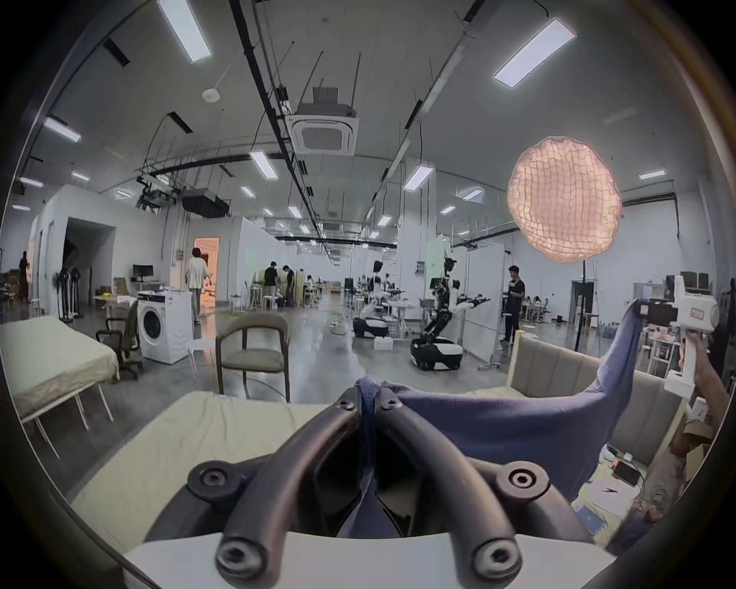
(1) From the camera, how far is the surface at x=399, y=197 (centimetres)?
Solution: around 688.3 cm
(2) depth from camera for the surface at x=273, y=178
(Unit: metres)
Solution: around 4.294 m
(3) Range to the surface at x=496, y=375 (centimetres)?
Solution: around 252.4 cm
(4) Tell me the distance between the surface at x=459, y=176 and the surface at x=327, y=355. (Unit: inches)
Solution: around 280.8 in
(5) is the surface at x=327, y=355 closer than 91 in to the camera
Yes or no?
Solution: no
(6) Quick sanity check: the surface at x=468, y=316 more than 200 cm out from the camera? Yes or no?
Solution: yes
